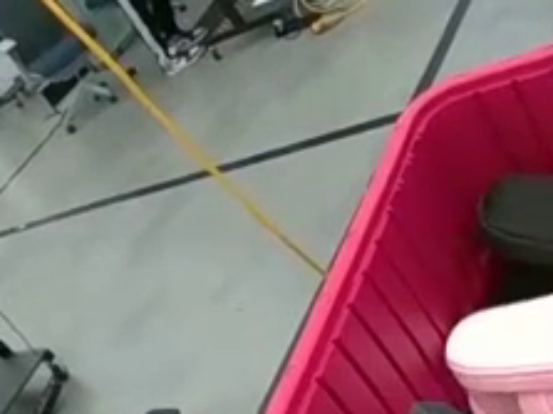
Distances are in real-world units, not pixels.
what is distance between the spot at 88,209 and the spot at 194,392 Answer: The spot at 88,209 and the spot at 194,392 sit about 2.02 m from each other.
Ranking the spot at 363,152 and the spot at 88,209 by distance from the camera, which comes out farther? Answer: Comparing how far the spot at 363,152 and the spot at 88,209 are from the camera, the farther is the spot at 88,209.
Does the camera see the spot at 288,73 at a greater distance than the spot at 172,308? Answer: Yes.
Taking 1 m as the threshold, is the spot at 336,343 beyond it from the camera? Answer: No.
depth check: the spot at 194,392 beyond the spot at 8,226? Answer: No.
